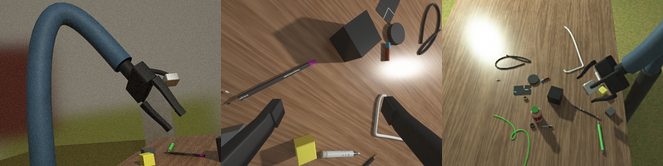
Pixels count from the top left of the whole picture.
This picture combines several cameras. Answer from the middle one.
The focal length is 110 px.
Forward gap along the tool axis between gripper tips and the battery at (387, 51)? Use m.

0.19

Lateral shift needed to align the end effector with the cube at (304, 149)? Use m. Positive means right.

-0.04

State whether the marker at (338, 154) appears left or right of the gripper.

right

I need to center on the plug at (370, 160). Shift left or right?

right

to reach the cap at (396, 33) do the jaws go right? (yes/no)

yes

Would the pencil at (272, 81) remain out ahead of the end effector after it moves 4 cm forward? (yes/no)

yes

